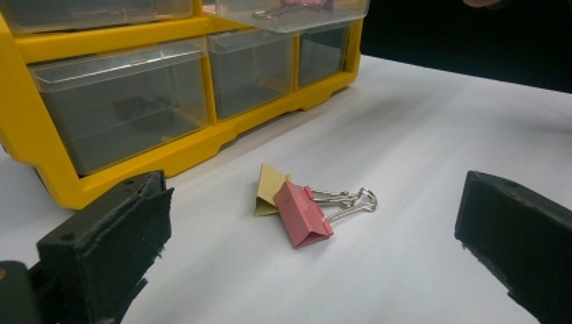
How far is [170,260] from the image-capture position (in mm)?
189

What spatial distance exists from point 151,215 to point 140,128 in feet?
0.587

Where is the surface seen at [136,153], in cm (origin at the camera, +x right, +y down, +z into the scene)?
(-12.1, -0.7, 23.9)

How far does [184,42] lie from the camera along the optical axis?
0.225 m

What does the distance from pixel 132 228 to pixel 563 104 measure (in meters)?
0.559

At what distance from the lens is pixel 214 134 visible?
0.278m

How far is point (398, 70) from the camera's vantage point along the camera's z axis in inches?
20.72

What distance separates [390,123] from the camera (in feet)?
1.164

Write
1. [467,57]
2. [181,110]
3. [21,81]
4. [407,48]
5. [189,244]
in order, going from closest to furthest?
[21,81]
[189,244]
[181,110]
[467,57]
[407,48]

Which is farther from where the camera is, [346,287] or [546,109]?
[546,109]

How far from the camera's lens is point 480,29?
0.478 meters

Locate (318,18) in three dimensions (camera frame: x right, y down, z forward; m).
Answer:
(0.028, -0.128, 0.262)

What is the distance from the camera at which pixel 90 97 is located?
196 mm

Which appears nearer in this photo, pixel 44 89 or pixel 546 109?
pixel 44 89

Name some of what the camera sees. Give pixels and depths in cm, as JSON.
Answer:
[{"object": "yellow clip", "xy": [267, 189], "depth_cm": 21.9}, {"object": "red clip", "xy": [301, 211], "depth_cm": 19.5}]

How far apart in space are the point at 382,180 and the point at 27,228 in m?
0.276

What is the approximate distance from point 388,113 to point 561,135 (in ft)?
0.642

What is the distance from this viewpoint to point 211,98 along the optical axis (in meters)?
0.269
